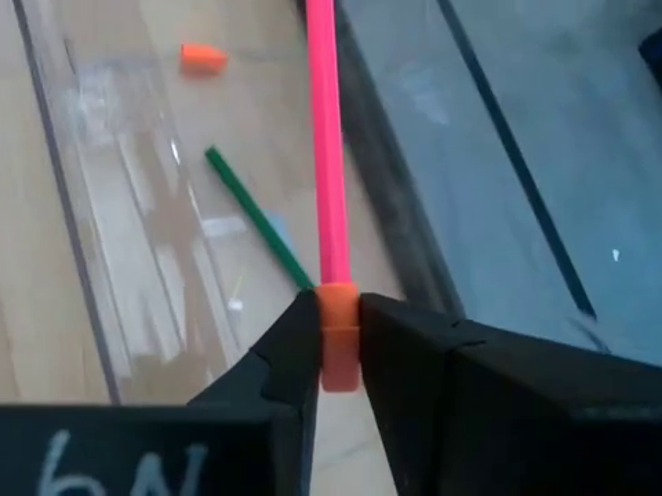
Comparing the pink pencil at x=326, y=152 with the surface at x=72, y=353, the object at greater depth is the surface at x=72, y=353.
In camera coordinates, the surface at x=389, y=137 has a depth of 27.5 centimeters.
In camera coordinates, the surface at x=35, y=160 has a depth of 19.5 centimeters.
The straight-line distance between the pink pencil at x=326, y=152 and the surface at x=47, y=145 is 16.2 centimeters.
